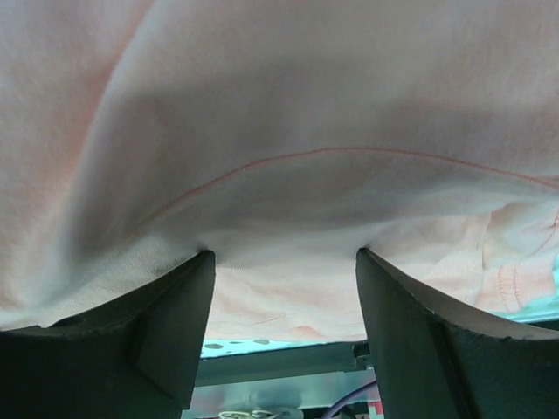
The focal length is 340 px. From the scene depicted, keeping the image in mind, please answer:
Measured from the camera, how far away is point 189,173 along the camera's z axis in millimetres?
105

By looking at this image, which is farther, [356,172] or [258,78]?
[356,172]

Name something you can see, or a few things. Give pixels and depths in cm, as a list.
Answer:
- pink cloth (279, 87): 8.2 cm

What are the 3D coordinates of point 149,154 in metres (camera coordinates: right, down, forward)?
(-0.039, -0.017, 0.097)

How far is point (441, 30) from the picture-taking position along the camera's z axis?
0.07m

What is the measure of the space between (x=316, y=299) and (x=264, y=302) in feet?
0.09

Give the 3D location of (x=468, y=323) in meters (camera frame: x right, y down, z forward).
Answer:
(0.037, 0.022, 0.070)

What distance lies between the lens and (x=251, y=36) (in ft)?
0.23

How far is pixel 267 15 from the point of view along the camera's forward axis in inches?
2.70

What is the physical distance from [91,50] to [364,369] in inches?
13.90

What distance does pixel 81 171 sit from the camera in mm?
98

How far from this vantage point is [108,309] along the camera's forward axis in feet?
0.27

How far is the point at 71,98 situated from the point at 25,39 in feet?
0.05

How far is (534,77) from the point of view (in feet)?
0.28

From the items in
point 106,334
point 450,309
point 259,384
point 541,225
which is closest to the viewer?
point 106,334

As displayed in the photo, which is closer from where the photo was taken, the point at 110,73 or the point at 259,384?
the point at 110,73

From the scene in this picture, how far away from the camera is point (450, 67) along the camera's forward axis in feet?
0.27

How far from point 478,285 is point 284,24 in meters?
0.16
